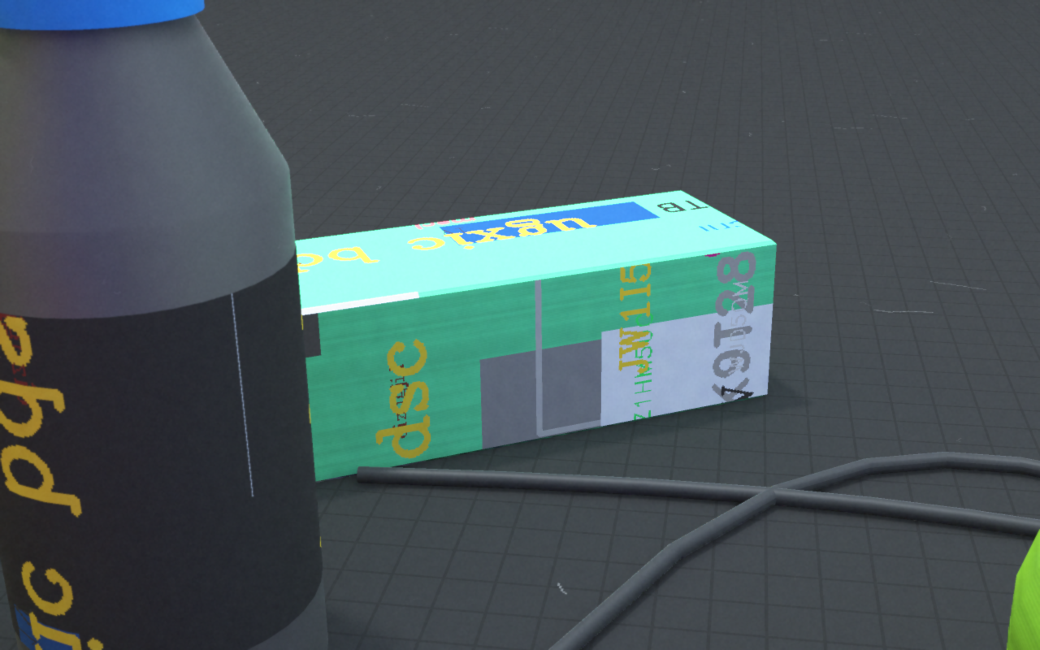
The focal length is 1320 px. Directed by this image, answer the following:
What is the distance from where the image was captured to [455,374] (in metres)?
0.283

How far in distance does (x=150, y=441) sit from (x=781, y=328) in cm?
21.3

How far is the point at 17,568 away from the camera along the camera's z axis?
0.642 ft

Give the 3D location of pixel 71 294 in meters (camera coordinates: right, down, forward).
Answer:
(-0.059, -0.004, 0.173)

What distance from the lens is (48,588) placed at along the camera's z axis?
0.193 metres

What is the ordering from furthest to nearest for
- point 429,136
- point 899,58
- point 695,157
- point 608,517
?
point 899,58
point 429,136
point 695,157
point 608,517

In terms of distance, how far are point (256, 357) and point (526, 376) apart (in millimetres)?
109

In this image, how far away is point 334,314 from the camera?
0.268 metres

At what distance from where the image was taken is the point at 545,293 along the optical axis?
0.284 m

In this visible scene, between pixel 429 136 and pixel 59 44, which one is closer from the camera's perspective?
pixel 59 44

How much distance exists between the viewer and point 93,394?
0.584ft

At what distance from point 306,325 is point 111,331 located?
0.301 ft

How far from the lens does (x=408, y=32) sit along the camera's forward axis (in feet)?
2.645

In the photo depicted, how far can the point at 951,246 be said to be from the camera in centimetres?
41.8

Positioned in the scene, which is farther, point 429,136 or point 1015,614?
point 429,136

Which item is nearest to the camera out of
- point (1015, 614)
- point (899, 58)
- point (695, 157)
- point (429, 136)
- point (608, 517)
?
point (1015, 614)

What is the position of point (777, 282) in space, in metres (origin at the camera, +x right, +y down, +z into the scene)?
(0.076, -0.013, 0.390)

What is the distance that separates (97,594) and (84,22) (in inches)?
3.18

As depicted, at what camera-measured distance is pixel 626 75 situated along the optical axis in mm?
673

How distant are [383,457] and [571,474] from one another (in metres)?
0.041

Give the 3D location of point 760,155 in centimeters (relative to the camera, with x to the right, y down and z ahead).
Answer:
(9.6, -6.7, 52.4)

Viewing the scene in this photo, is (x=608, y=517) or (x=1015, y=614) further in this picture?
(x=608, y=517)

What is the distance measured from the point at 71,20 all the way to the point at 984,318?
0.882 ft
